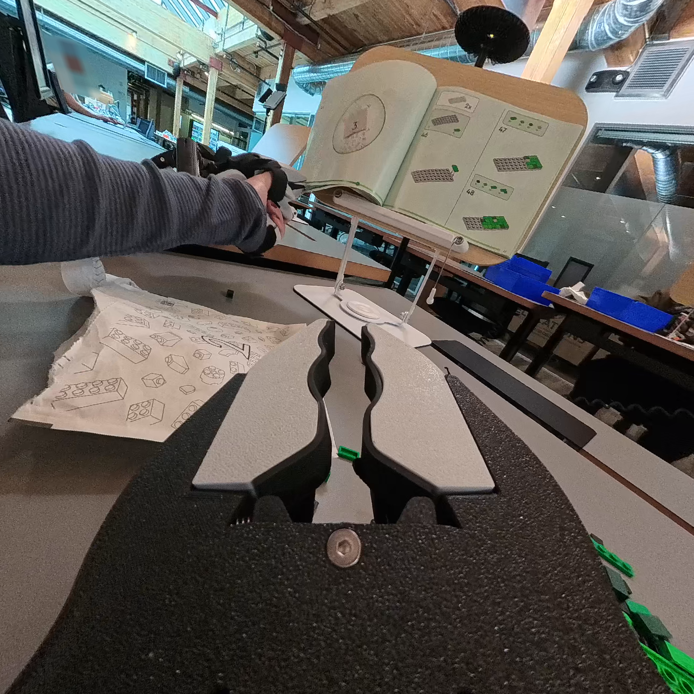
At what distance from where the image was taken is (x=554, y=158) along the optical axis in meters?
0.371

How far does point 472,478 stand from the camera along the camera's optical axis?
0.064 meters

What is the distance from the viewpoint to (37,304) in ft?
0.797

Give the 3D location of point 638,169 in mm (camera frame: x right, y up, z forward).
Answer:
(2950, 1792, 2943)

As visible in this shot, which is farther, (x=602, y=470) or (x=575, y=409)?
(x=575, y=409)

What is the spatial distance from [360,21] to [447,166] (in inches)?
257.43

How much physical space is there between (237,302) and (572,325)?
1.588 metres

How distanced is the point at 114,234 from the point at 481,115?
454mm

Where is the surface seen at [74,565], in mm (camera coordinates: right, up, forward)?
(-109, -87, 116)

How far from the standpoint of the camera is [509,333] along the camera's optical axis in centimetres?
313.7

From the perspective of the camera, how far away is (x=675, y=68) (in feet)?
8.311

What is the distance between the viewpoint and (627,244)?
287.0 cm

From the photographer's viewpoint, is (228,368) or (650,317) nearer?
(228,368)

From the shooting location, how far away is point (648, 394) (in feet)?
4.057

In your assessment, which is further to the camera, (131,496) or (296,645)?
(131,496)

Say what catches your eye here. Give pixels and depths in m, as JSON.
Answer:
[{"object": "torn white paper bag", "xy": [150, 364], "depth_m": 0.182}, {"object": "grey table", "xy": [37, 488], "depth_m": 0.134}, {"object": "small green brick", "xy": [347, 452], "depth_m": 0.216}, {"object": "wooden-backed stand", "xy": [469, 78], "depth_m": 0.395}, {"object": "grey ribbed sleeve", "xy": [131, 202], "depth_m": 0.243}]

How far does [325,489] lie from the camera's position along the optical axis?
18.6 cm

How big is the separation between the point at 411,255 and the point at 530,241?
7.493 ft
